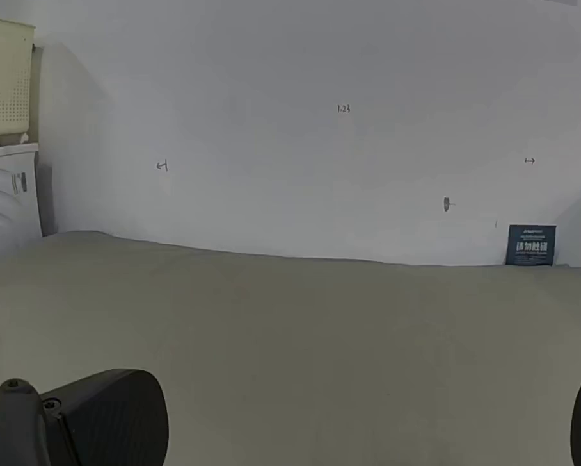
- Depth to pixel <420, 65>, please.
Options: 206.8 cm | 97.5 cm
- 97.5 cm
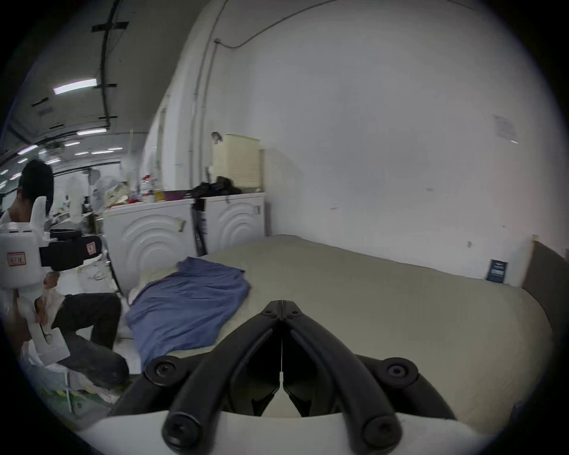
- Depth to pixel <328, 210>, please.
Options: 122.1 cm | 253.0 cm
- 122.1 cm
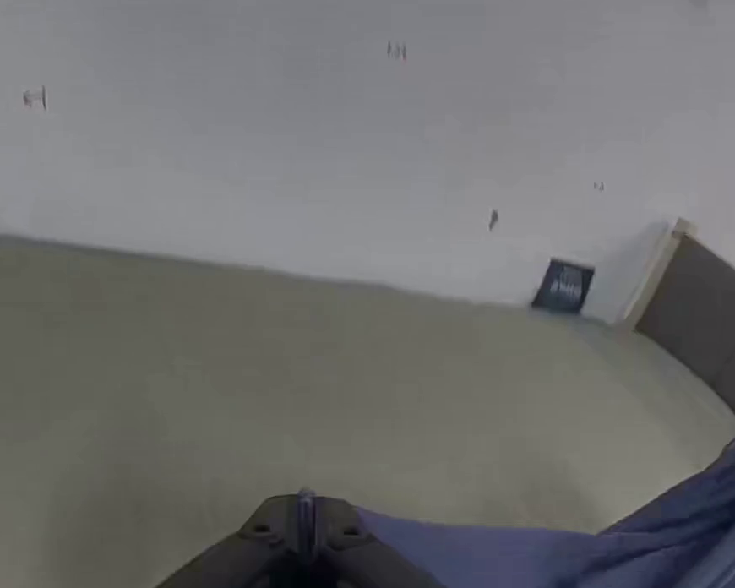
- Depth to pixel <123, 166>, please.
Options: 42.9 cm | 148.3 cm | 79.7 cm
- 79.7 cm
